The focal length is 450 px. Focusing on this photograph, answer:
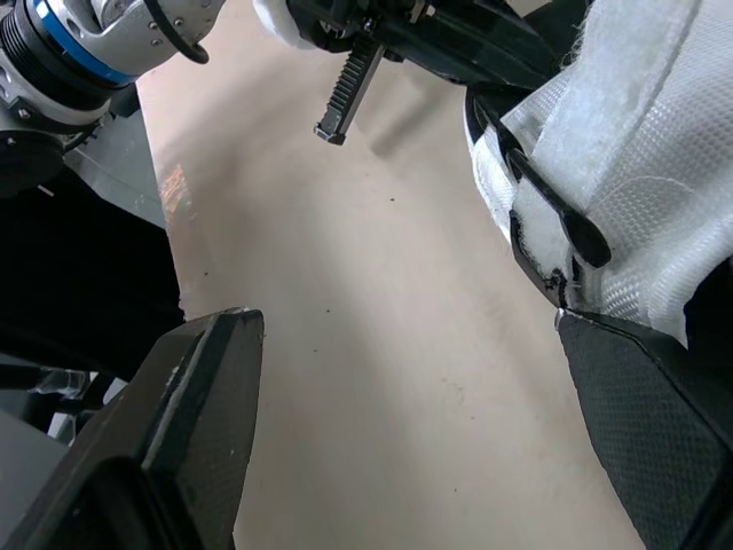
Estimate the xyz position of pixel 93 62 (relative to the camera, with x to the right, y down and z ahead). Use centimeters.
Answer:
(-13.6, -10.5, 21.4)

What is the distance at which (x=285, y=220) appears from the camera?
0.712 ft

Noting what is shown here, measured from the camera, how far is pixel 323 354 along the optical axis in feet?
0.562

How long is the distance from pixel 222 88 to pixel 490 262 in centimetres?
25.1

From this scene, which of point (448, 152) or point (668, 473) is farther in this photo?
point (448, 152)

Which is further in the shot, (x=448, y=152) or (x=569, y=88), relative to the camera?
(x=448, y=152)

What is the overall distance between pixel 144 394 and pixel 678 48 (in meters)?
0.094

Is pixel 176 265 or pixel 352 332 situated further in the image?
pixel 176 265

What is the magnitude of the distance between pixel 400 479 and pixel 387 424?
1.8 centimetres

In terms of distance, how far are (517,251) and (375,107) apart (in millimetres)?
132

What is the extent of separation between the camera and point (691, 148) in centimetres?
7.8

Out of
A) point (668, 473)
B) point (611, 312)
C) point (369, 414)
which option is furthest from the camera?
point (369, 414)

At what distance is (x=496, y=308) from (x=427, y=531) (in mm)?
70

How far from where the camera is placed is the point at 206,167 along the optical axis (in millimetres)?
278

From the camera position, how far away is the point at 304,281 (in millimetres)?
194

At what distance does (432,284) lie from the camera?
160 millimetres

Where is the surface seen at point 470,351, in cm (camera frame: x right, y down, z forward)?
(3.2, 2.4, 14.2)

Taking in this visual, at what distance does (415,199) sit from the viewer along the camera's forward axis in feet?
0.592

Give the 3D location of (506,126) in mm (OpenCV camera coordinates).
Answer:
(39, -43, 126)

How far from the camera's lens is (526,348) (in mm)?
133

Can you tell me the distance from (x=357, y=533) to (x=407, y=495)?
0.066 ft

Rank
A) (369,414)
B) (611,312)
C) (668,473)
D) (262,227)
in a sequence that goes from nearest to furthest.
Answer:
(668,473) < (611,312) < (369,414) < (262,227)

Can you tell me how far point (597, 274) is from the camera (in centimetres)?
9.1
